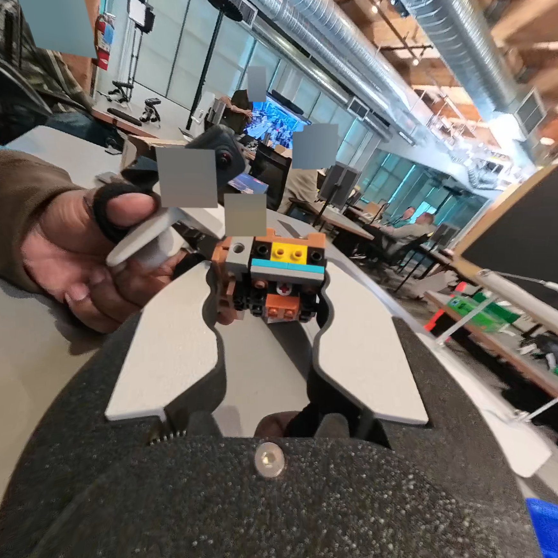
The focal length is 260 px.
Not the pixel distance, the real one: how far is point <458, 342> from point <139, 7>?
roughly 5.47 metres

I need the actual distance from point <308, 273> to point <353, 316>, not the on-screen one.
roughly 0.03 metres

Work out how far point <139, 7> is from the camera's viewpoint.
roughly 3.51 metres

Point <308, 273>: less than 0.28 metres from camera?
yes

Give the depth of point <240, 19> relative to the camera.
roughly 2.61 metres

depth from camera for point <458, 342>
roughly 1.55 metres

Depth comparison between point <169, 218> and point <353, 316>: which is farther?
point <169, 218>

